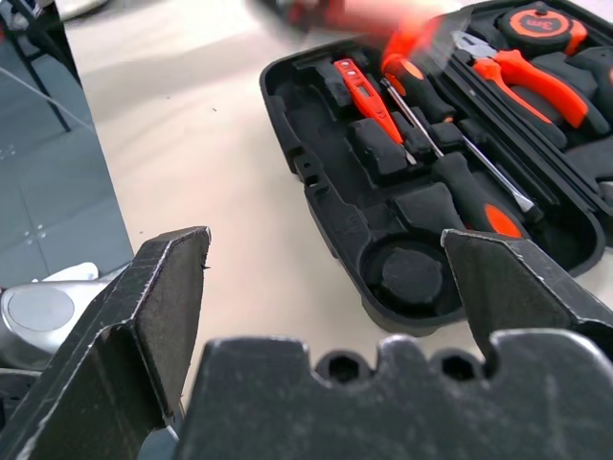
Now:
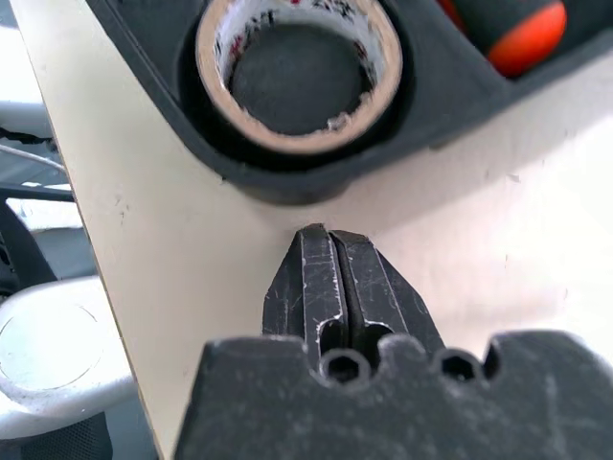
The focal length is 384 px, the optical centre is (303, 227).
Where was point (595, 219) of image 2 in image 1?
hidden
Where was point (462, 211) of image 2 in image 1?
hidden
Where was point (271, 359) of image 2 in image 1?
on the gripper
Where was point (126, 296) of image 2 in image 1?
out of view
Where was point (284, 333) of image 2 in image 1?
on the gripper
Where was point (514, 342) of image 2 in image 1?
on the gripper
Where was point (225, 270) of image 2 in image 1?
out of view
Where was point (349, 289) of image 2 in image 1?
on the gripper
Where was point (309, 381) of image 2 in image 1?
on the gripper
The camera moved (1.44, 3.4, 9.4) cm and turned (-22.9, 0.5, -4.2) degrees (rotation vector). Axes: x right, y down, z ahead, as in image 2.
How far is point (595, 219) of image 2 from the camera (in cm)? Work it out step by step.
Match in image 1: hidden, so can't triangulate
Depth ≈ 11.0 cm
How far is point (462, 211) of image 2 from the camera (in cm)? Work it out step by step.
Match in image 1: hidden, so can't triangulate
Depth ≈ 11.1 cm
